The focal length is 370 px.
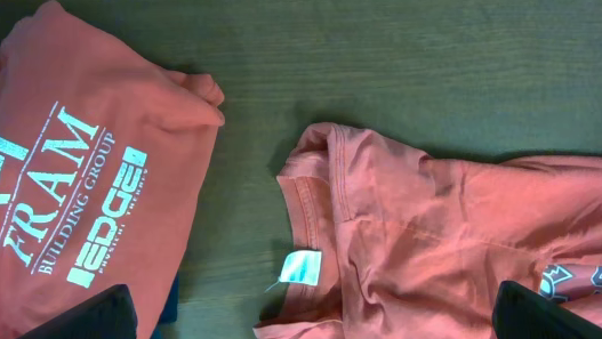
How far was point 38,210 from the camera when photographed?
9.20 inches

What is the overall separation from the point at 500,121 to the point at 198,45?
0.294 meters

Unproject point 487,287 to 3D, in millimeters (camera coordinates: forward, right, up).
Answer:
(346, 179, -113)

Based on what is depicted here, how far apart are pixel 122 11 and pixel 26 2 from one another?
81 millimetres

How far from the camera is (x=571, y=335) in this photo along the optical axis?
0.214ft

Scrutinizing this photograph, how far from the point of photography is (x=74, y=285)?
0.246 meters

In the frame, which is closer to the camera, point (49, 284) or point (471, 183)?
point (49, 284)

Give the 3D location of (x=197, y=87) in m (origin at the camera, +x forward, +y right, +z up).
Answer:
(0.315, -0.087, 0.069)

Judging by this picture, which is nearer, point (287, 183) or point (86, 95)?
point (86, 95)

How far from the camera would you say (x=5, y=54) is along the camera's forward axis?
0.251m

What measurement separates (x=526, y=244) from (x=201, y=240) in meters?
0.309

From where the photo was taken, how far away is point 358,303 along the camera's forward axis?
13.19 inches

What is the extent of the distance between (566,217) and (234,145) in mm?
325

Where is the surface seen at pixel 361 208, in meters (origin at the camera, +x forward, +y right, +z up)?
(0.334, 0.055, -0.035)

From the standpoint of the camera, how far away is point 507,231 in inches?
13.57

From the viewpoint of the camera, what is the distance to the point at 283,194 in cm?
34.8

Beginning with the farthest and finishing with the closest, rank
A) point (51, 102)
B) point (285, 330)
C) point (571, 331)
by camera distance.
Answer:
point (285, 330), point (51, 102), point (571, 331)

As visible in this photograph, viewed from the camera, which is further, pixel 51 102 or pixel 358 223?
pixel 358 223

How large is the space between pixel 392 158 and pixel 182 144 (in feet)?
0.571

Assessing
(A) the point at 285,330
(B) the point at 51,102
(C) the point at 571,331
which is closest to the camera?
(C) the point at 571,331

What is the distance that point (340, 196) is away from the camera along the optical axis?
0.327 m

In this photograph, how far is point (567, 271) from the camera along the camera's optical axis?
35.6 cm

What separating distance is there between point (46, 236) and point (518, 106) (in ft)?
1.317
